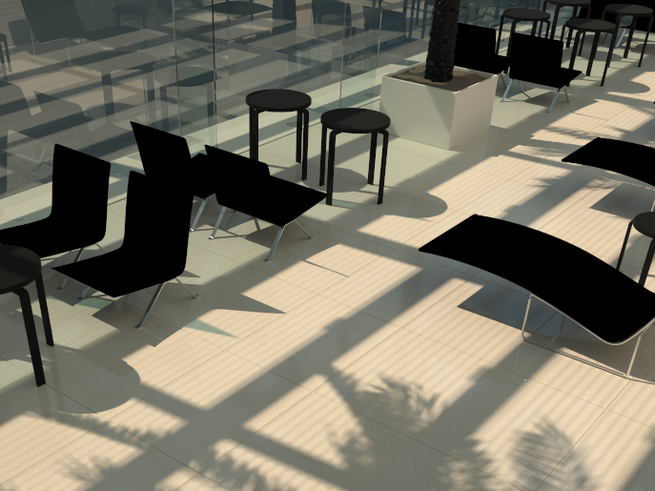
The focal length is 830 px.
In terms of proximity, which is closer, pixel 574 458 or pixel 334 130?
pixel 574 458

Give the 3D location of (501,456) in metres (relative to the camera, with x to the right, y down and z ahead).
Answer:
(1.09, 1.31, 5.13)

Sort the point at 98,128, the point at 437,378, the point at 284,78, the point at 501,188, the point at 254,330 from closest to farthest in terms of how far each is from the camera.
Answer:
the point at 437,378, the point at 254,330, the point at 98,128, the point at 501,188, the point at 284,78

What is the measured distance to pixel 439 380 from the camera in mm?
5859

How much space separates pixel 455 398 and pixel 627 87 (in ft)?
28.3

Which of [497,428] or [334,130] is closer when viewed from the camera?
[497,428]

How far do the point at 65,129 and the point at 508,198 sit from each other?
174 inches

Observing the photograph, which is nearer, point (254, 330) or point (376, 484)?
point (376, 484)

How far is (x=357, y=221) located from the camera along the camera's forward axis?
8281mm

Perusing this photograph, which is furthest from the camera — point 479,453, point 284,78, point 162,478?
point 284,78

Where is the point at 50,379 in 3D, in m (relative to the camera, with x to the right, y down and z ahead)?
(-1.93, 0.91, 5.64)

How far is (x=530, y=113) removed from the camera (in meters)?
11.6

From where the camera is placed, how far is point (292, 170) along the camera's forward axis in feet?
31.0

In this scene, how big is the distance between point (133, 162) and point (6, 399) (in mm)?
3624

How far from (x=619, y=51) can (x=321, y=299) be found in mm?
9978

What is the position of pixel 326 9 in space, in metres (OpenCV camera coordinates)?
(-0.03, -2.67, 10.45)

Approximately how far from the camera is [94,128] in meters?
8.04

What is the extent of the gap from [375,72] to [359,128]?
2.65 metres

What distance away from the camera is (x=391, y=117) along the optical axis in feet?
34.6

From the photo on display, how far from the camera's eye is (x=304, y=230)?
25.5 feet

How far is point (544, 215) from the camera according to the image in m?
8.59

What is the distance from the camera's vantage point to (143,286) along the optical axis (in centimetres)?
628

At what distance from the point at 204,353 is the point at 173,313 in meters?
0.65
